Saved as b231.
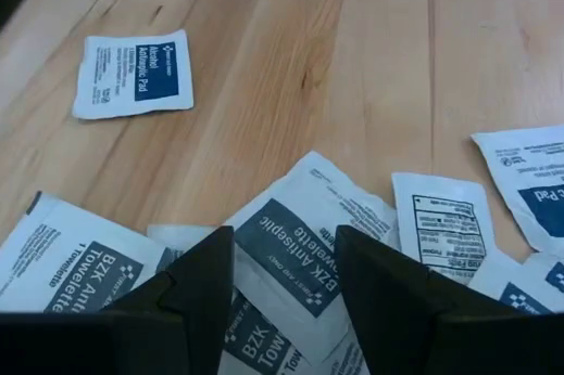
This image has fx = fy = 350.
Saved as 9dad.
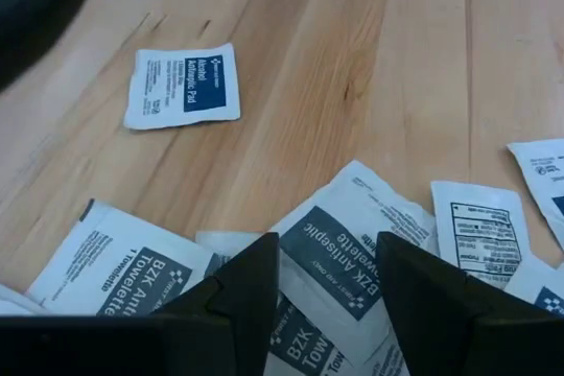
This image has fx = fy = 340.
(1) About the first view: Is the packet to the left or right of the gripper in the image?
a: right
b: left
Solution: b
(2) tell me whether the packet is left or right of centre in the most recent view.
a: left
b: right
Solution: a
